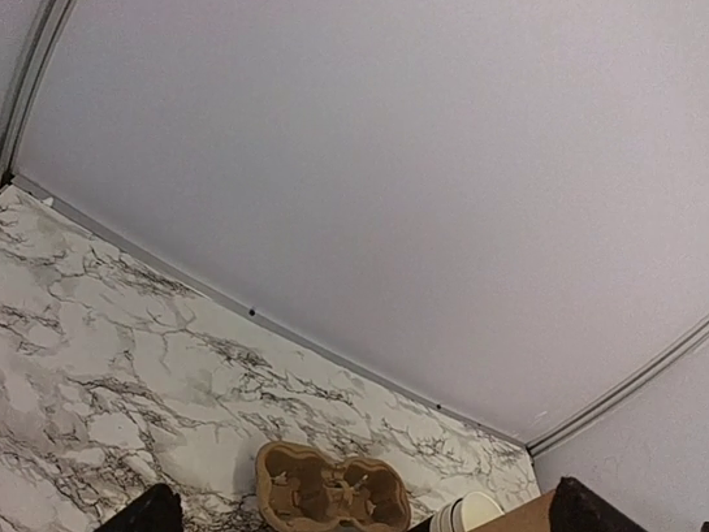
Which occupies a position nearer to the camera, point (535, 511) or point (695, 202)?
point (535, 511)

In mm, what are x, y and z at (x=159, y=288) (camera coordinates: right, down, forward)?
(-256, 27, 538)

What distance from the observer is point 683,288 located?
0.69 m

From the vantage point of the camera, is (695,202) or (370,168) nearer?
(370,168)

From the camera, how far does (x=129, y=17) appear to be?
40.3 cm

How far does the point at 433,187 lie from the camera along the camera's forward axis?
1.826 ft

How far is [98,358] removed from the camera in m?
0.41

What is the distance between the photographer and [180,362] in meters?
0.48

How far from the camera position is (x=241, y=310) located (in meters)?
0.63

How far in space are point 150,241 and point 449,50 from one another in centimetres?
46.3

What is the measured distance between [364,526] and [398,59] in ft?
1.81

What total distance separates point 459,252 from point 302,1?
394mm

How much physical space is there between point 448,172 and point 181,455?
45.7cm

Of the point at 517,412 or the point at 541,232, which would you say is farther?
the point at 517,412

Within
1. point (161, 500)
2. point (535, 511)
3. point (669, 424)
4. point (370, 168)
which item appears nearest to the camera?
point (161, 500)

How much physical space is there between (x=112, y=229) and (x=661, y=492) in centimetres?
108.6

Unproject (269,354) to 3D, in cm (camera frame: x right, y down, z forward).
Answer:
(-11.8, 12.2, 59.5)

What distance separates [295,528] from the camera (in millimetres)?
375

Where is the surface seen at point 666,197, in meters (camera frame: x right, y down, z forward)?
(0.497, -0.115, 0.574)

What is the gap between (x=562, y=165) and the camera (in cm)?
54.3

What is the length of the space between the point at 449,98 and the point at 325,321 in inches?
14.84

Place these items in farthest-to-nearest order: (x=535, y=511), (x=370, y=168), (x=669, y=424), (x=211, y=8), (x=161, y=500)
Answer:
(x=669, y=424) > (x=370, y=168) > (x=211, y=8) > (x=535, y=511) > (x=161, y=500)

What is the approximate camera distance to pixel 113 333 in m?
0.44
